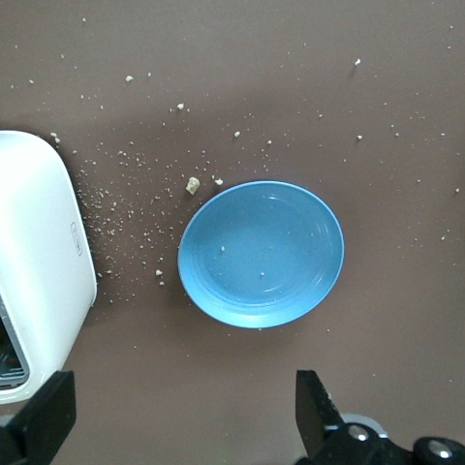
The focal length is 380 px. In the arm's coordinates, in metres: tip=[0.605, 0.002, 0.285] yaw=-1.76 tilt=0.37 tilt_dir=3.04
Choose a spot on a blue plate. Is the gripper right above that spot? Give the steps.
Blue plate: pixel (262, 249)
Going straight down, the gripper lands at: (192, 180)
Offset right in the picture ~ 0.082 m
Offset up in the picture ~ -0.089 m
Picture right, in the arm's axes = (cos(yaw), sin(yaw)) = (cos(-1.76), sin(-1.76)) = (-0.188, -0.982)
Picture up, in the arm's axes = (-sin(yaw), cos(yaw)) = (0.982, -0.188)
Move = offset right * picture right + offset up * picture up = 0.082 * (-0.188, -0.982) + (-0.089) * (0.982, -0.188) = (-0.103, -0.064) m
Target = tip + move = (0.605, 0.002) + (-0.103, -0.064) = (0.502, -0.062) m
Length of the move = sqrt((-0.103)**2 + (-0.064)**2) = 0.121 m
Lined up (within 0.02 m)? 0.121 >= 0.02, so no
